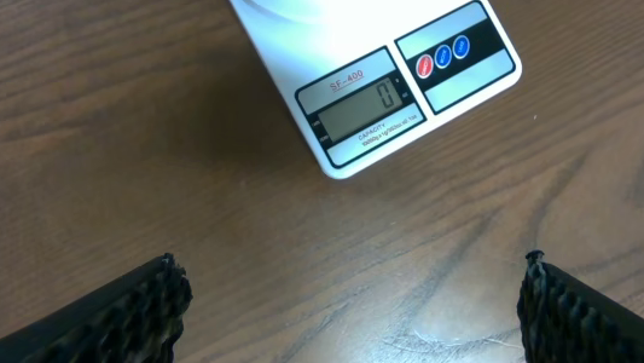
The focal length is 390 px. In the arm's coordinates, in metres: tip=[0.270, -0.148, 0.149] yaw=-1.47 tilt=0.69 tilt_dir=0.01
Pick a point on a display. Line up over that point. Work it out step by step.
Display: pixel (376, 101)
Where the gripper would land: (337, 255)
Offset right in the picture ~ 0.023 m
Offset up in the picture ~ 0.095 m
Picture right, in the arm's axes = (cos(yaw), sin(yaw)) = (cos(-1.47), sin(-1.47)) = (0.101, -0.995)
Picture up, in the arm's axes = (-sin(yaw), cos(yaw)) = (0.995, 0.101)
Move = offset right * picture right + offset up * picture up = 0.023 * (0.101, -0.995) + 0.095 * (0.995, 0.101) = (0.097, -0.013) m
Target = tip + move = (0.270, -0.148) + (0.097, -0.013) = (0.367, -0.161) m
Length of the move = sqrt(0.097**2 + (-0.013)**2) = 0.098 m
Already lined up (within 0.02 m)? 0.098 >= 0.02, so no
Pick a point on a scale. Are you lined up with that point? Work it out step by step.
Scale: pixel (382, 42)
Where the gripper would land: (337, 255)
Offset right in the picture ~ 0.026 m
Offset up in the picture ~ 0.133 m
Picture right, in the arm's axes = (cos(yaw), sin(yaw)) = (cos(-1.47), sin(-1.47)) = (0.101, -0.995)
Picture up, in the arm's axes = (-sin(yaw), cos(yaw)) = (0.995, 0.101)
Move = offset right * picture right + offset up * picture up = 0.026 * (0.101, -0.995) + 0.133 * (0.995, 0.101) = (0.135, -0.012) m
Target = tip + move = (0.270, -0.148) + (0.135, -0.012) = (0.405, -0.160) m
Length of the move = sqrt(0.135**2 + (-0.012)**2) = 0.136 m
Lined up (within 0.02 m)? 0.136 >= 0.02, so no
